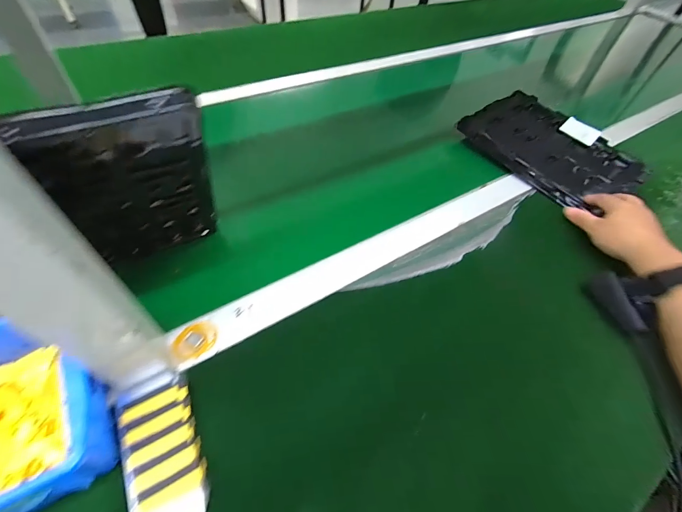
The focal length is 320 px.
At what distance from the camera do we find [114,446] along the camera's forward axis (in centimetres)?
24.1

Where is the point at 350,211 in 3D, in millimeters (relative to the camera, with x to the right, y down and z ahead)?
(18, -89, 623)

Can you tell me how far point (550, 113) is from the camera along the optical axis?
23.08 inches

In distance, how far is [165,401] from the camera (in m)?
0.262

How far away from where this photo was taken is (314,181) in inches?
24.11

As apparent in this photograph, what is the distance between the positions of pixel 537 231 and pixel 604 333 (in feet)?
0.464

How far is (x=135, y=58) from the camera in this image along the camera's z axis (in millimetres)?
657

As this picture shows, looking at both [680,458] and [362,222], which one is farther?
[362,222]

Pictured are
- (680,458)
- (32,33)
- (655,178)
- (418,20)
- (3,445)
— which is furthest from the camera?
(418,20)

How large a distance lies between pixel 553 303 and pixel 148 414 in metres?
0.407

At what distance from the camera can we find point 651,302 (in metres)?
0.320

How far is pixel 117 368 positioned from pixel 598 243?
529mm

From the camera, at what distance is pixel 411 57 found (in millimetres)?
722

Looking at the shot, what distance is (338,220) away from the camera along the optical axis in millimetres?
632

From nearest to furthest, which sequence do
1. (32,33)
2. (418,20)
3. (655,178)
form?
(32,33), (655,178), (418,20)

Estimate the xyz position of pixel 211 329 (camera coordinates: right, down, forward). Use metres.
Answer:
(-0.128, 0.072, 0.313)

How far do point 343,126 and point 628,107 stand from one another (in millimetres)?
1403

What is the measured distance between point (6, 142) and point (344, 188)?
501 mm

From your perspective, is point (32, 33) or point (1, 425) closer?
point (1, 425)

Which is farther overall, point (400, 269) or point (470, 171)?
point (470, 171)

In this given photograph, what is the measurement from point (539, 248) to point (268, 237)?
0.460 metres

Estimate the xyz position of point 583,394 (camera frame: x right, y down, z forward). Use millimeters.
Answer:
(237, 136, 310)

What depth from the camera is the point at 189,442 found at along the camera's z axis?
0.245 meters
